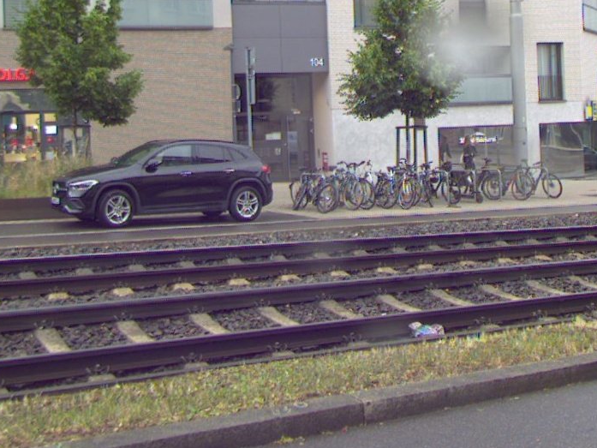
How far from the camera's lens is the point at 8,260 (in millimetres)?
9845

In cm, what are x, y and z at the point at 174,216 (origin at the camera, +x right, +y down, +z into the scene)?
(-249, -17, 1706)

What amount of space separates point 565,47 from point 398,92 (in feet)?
45.7

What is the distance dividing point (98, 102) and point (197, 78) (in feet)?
27.1

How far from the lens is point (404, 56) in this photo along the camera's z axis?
22321 millimetres

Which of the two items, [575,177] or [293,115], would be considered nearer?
[575,177]

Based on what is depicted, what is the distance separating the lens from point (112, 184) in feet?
51.9

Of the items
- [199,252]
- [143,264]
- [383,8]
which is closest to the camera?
[143,264]

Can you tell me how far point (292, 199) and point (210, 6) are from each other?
11.4 meters

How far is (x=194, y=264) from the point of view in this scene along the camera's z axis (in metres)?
9.31

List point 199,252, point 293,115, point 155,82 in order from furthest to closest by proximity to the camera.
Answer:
point 293,115 > point 155,82 > point 199,252

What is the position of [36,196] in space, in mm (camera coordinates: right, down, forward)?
(-5404, -570, 17546)

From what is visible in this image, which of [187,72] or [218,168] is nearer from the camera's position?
[218,168]

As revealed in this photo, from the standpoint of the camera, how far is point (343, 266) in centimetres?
1016

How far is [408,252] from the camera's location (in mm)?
10760

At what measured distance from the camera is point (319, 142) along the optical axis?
32.0 metres

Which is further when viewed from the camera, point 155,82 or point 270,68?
point 270,68

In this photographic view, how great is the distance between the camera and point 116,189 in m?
15.8

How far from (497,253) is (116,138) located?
19.6 meters

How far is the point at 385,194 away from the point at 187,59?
1102 cm

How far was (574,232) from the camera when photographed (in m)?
13.9

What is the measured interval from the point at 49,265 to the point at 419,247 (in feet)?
14.8

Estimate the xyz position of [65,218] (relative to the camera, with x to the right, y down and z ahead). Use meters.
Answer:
(-4.50, -0.14, 16.48)
